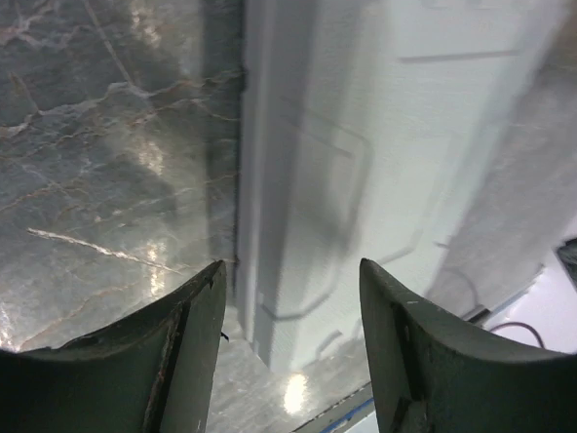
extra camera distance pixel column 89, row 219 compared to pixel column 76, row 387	8.7cm
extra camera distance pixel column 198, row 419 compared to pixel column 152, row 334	2.6cm
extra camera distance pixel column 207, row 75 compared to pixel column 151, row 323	4.3cm
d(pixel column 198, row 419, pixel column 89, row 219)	7.8cm
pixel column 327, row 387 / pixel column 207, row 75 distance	35.5cm
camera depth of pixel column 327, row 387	39.4cm
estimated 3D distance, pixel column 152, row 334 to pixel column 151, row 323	0.9cm
